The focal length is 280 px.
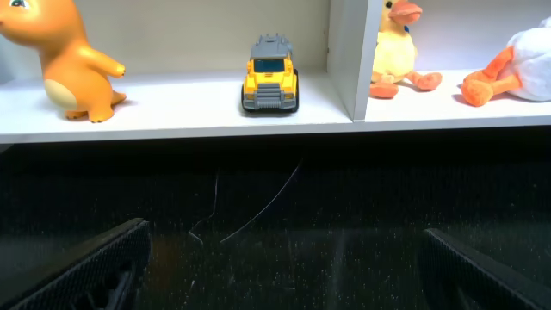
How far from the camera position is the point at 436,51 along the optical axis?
1.340 ft

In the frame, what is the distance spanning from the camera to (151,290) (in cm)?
24.4

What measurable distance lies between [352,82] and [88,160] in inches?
15.73

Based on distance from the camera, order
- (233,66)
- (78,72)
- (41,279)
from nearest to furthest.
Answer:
(41,279) → (78,72) → (233,66)

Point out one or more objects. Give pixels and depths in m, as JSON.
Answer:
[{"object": "white shelf", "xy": [215, 120], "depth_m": 0.305}, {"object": "white plush", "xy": [516, 73], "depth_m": 0.296}, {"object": "yellow truck", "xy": [270, 77], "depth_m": 0.284}]

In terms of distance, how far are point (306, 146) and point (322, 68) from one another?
0.127 m

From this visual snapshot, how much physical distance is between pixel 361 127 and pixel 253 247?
16.6cm

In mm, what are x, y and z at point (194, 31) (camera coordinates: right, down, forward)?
(-115, -189, 423)

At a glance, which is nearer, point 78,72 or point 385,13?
point 78,72

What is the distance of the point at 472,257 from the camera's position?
0.075 meters

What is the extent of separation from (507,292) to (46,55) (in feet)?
1.230

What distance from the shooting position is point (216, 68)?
0.456 m

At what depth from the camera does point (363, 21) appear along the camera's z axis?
0.254 meters

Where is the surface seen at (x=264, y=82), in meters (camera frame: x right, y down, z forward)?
(-0.005, -0.074, 0.281)

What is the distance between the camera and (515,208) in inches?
12.02

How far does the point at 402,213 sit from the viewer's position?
0.309 meters

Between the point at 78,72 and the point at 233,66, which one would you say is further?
the point at 233,66

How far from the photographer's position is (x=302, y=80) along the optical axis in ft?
1.303
